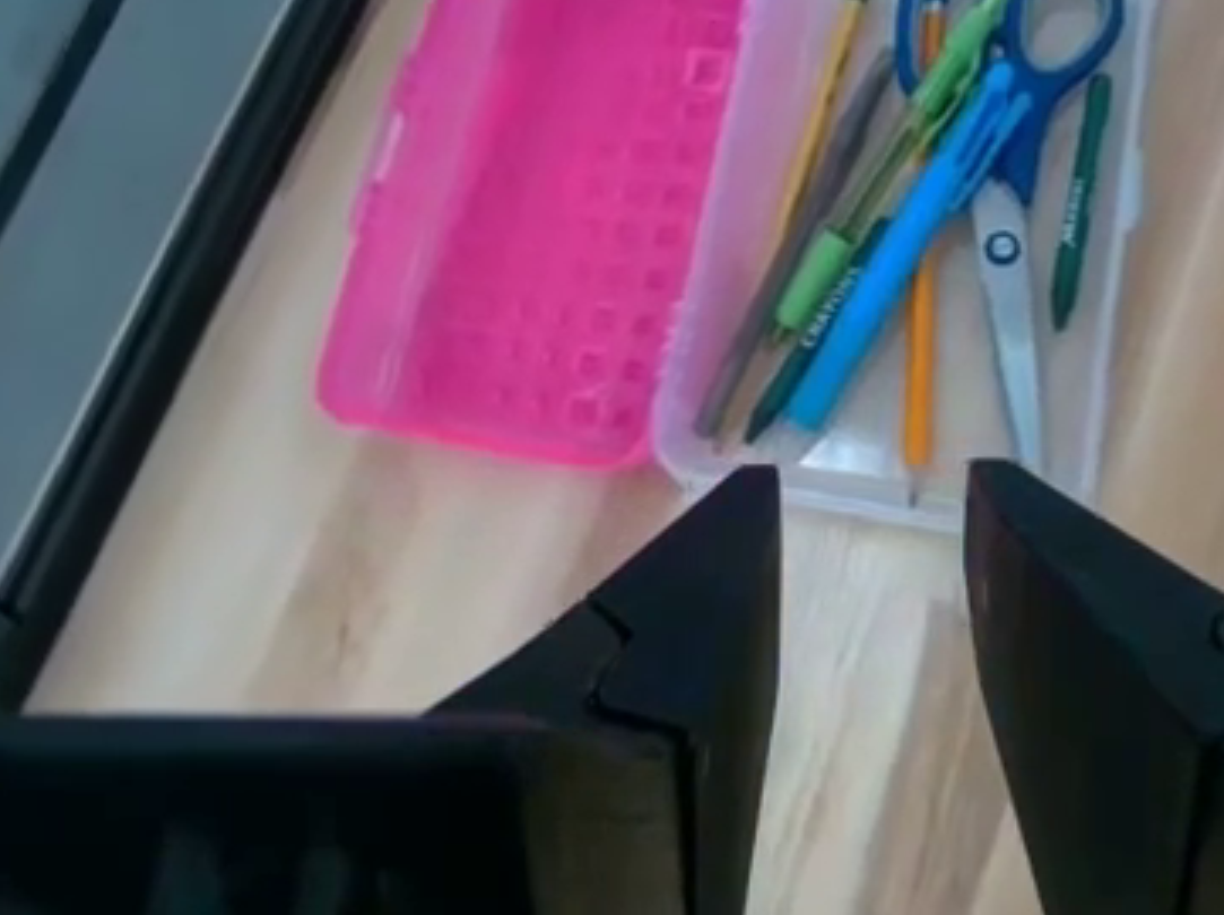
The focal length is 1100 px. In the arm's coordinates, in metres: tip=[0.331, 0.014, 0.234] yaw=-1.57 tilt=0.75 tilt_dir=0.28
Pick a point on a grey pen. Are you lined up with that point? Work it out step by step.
Grey pen: pixel (849, 140)
Going straight down, the gripper lands at: (1011, 668)
Offset right in the image: about -0.041 m
Offset up in the image: about 0.173 m
Image right, in the arm's axes = (cos(yaw), sin(yaw)) = (cos(-1.57), sin(-1.57)) = (0.001, -1.000)
Image up, in the arm's axes = (-sin(yaw), cos(yaw)) = (1.000, 0.001)
Move = offset right * image right + offset up * image up = -0.041 * (0.001, -1.000) + 0.173 * (1.000, 0.001) = (0.173, 0.041) m
New position = tip + move = (0.331, 0.014) + (0.173, 0.041) = (0.504, 0.055) m
Length of the move = sqrt(0.173^2 + 0.041^2) = 0.178 m
Lined up (within 0.02 m)? 0.178 >= 0.02, so no
